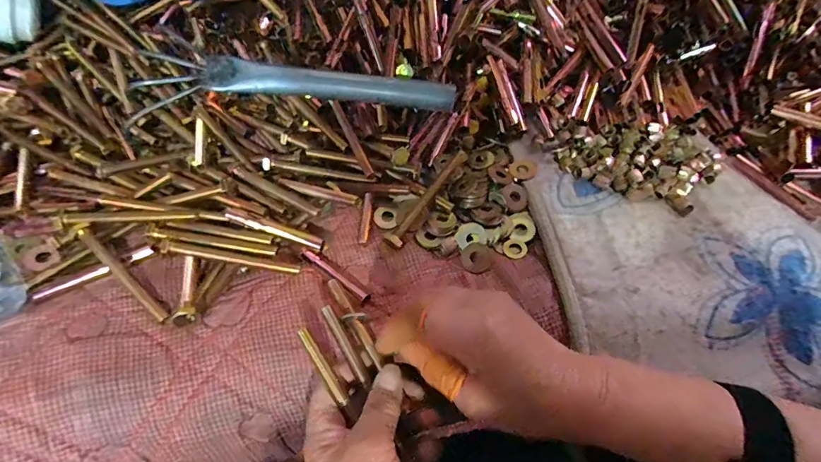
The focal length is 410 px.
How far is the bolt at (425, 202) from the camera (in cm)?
35.8
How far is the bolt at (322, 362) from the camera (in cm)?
26.2
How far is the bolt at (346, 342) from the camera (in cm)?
27.5
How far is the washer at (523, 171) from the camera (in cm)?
38.8
